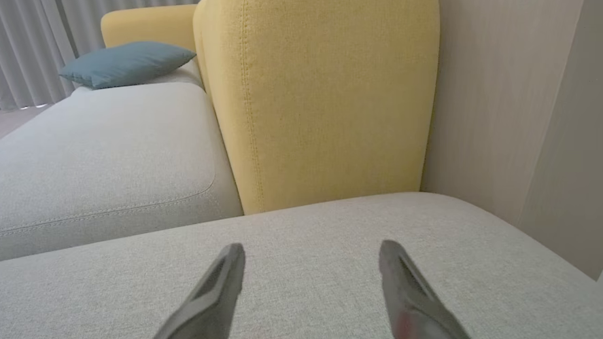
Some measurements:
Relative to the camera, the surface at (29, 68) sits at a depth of 3124mm.
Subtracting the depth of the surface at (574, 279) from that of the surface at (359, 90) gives 210mm.
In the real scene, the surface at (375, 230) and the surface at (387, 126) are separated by 211mm, point to point.
